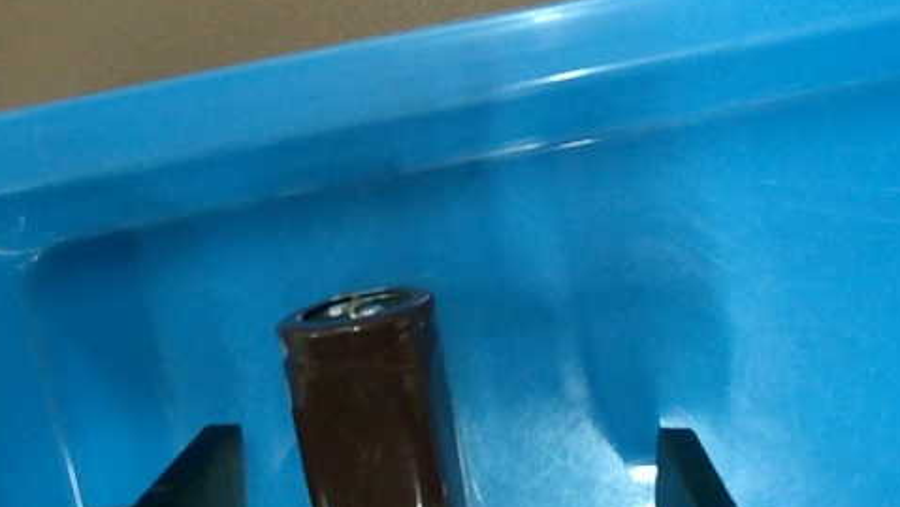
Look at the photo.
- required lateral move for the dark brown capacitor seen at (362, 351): left
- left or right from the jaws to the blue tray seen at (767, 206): right
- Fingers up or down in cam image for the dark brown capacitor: up
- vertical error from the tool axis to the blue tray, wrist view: 6 centimetres up
